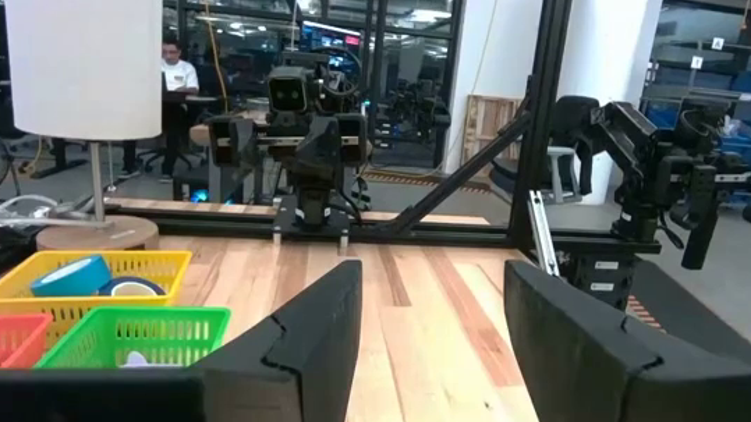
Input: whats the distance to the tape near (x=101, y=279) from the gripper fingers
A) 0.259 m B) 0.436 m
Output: B) 0.436 m
